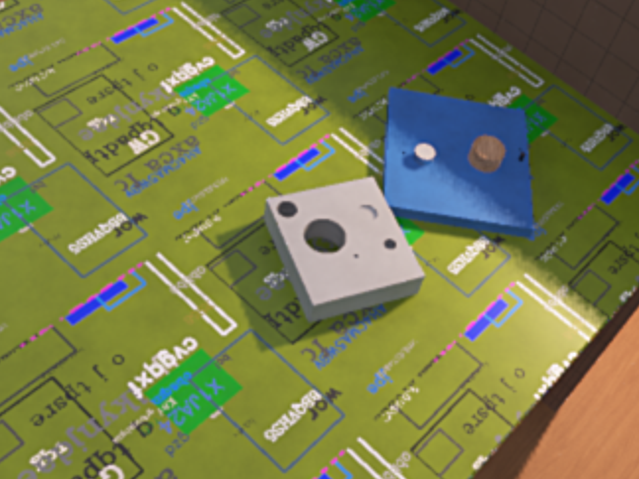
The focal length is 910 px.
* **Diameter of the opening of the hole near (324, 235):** 5.3 cm
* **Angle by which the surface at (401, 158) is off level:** 0°
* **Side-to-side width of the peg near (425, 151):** 2.7 cm
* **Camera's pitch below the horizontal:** 53°
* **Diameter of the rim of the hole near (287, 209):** 2.6 cm
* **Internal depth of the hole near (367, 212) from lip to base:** 0.3 cm
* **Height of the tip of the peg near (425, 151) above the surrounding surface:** 1.3 cm
